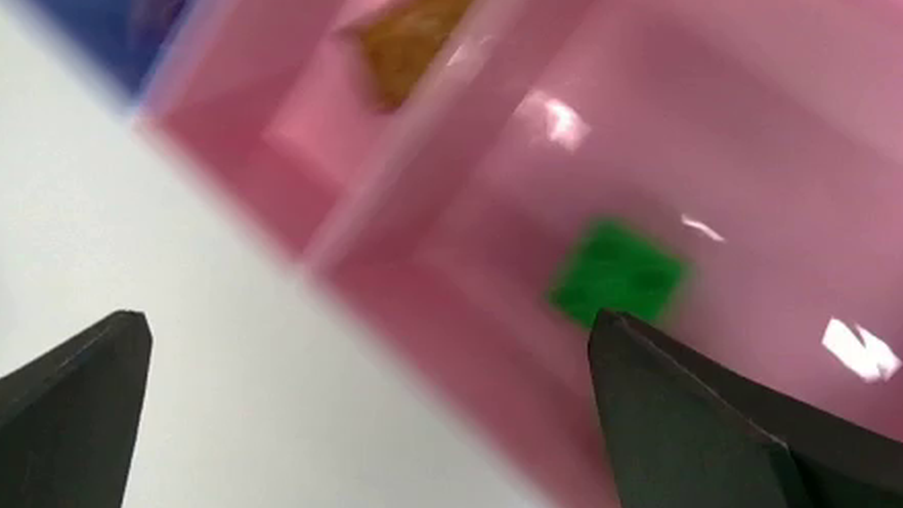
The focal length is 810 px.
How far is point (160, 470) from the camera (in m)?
0.34
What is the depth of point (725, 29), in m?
0.24
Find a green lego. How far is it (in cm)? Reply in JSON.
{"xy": [617, 271], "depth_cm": 23.6}
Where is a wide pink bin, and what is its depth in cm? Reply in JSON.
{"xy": [744, 50], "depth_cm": 23.8}
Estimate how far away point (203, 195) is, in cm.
33.1
